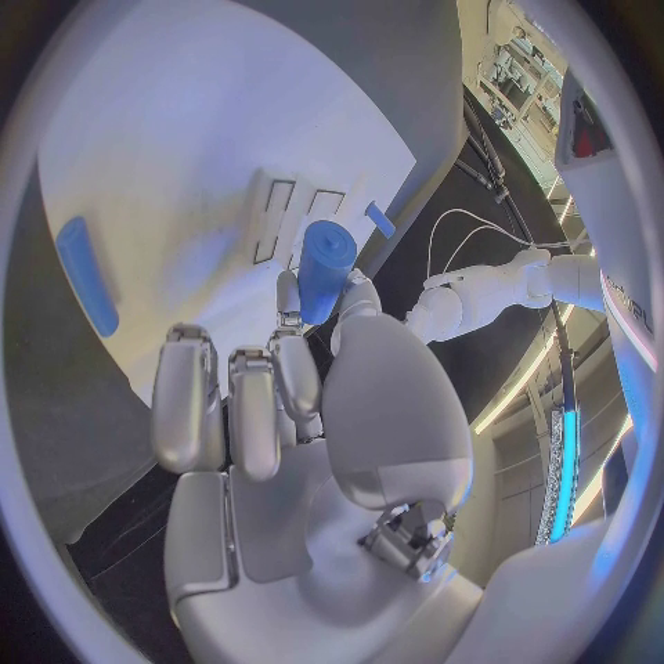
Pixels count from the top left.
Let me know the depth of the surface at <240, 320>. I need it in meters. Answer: I'd estimate 0.195 meters.
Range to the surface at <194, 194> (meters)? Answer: 0.071 meters.
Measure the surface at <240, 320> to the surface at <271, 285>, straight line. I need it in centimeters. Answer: Straight line: 4.7 centimeters.
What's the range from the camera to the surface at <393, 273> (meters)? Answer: 0.770 meters.
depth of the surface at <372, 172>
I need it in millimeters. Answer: The depth is 184 millimeters.
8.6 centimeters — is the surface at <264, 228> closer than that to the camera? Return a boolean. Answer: false
